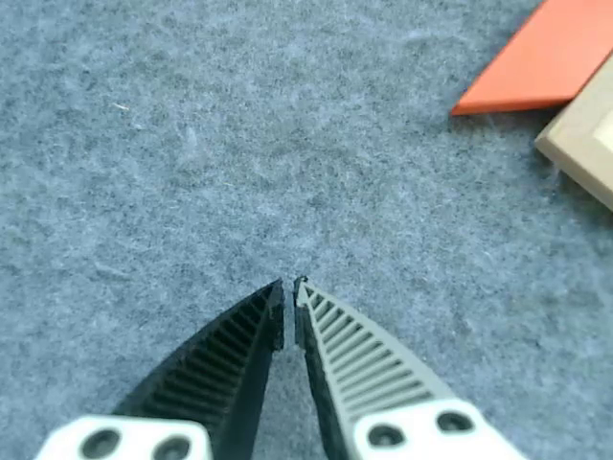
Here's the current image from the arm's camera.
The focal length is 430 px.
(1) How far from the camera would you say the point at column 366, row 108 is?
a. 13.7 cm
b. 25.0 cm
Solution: a
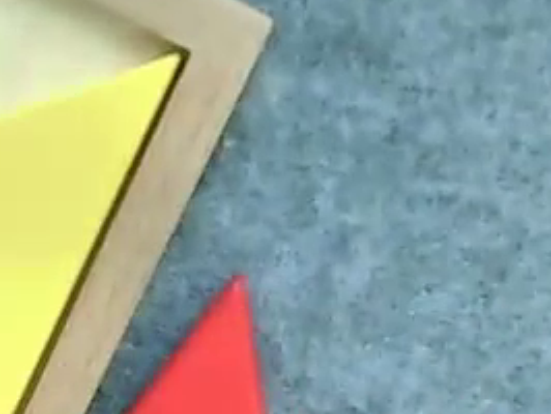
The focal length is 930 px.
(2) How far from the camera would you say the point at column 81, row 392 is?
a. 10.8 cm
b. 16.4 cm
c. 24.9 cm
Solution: b
